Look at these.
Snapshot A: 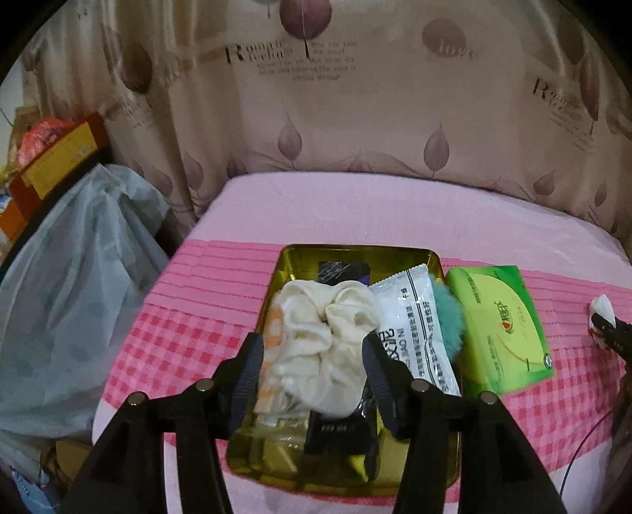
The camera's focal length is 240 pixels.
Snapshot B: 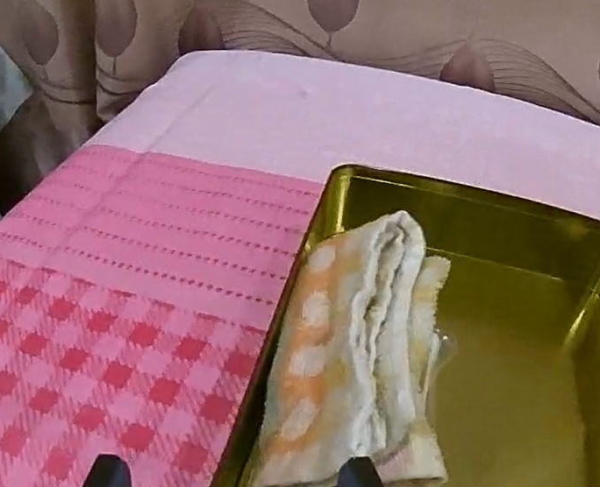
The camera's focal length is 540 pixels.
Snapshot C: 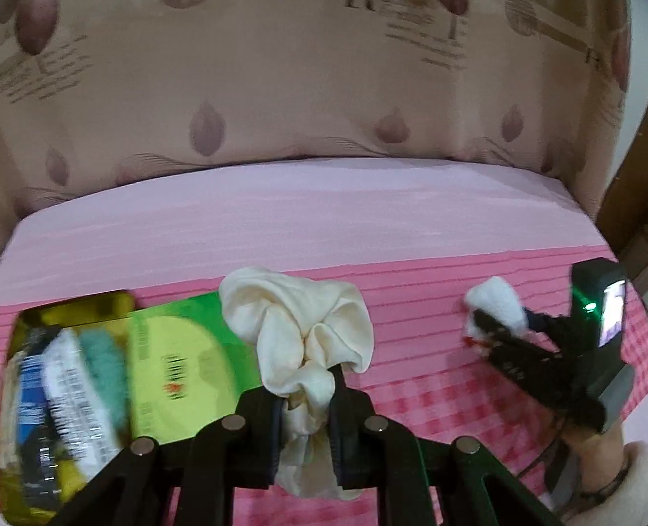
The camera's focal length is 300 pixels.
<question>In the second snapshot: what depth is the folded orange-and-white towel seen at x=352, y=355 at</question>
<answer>Roughly 169 mm from the viewpoint.</answer>
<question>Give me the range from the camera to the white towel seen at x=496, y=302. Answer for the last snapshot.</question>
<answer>265 mm or so.</answer>
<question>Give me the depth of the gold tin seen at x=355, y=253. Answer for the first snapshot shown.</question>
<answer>Estimated at 265 mm.</answer>
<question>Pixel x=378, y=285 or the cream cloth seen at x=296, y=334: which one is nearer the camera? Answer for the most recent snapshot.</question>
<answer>The nearer one is the cream cloth seen at x=296, y=334.</answer>
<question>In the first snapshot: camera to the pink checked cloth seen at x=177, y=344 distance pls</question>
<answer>About 254 mm from the camera.</answer>
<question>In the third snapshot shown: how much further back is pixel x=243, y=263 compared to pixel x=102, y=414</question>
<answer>I'd say 170 mm.</answer>
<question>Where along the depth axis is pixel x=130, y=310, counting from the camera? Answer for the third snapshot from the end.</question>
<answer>556 mm, roughly.</answer>
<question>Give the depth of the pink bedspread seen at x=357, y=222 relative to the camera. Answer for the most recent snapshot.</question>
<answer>Approximately 369 mm.</answer>
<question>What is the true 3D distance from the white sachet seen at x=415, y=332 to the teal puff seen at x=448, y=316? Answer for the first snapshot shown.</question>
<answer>I'd say 33 mm.</answer>
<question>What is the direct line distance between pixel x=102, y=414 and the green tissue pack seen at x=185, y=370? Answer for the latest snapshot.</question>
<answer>~77 mm</answer>
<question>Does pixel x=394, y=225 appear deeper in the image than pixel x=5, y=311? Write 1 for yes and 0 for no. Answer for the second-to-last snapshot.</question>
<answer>0</answer>
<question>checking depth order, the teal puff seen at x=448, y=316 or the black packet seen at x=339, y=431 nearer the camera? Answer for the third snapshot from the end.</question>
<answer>The black packet is nearer the lens.</answer>
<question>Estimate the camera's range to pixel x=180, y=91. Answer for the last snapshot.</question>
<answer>Depth: 328 mm.</answer>
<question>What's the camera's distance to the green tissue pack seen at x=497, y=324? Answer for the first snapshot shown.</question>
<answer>That's 161 mm.</answer>
